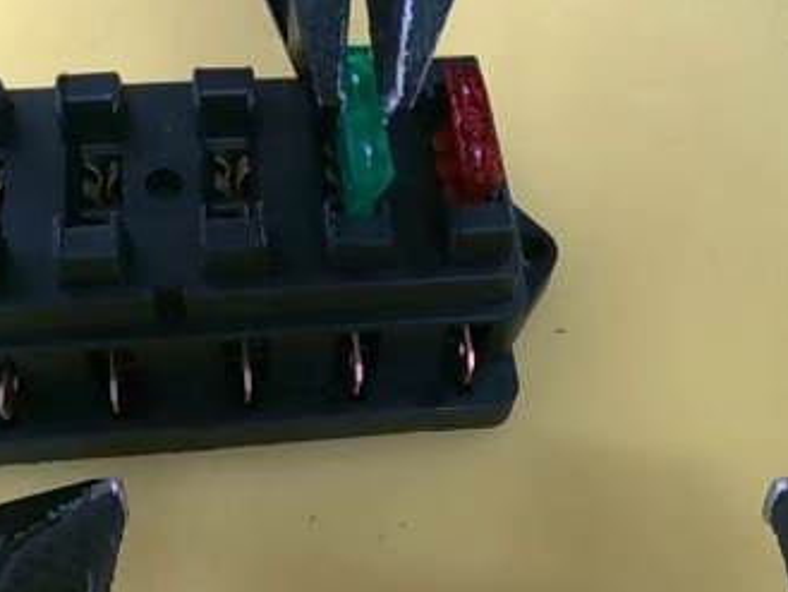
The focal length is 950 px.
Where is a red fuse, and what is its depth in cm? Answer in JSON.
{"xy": [468, 133], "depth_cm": 12.2}
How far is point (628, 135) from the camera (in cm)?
16.5
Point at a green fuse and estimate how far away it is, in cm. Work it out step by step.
Position in the image: (360, 156)
Edges: (354, 44), (371, 211)
Apparent size = √((371 - 354)² + (211 - 44)²) = 168 px
Physical size ≈ 2.0 cm
Distance from the camera = focal length · physical size / apparent size = 950 · 2.0 / 168 = 11.3 cm
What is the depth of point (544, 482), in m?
0.14
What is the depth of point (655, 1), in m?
0.18
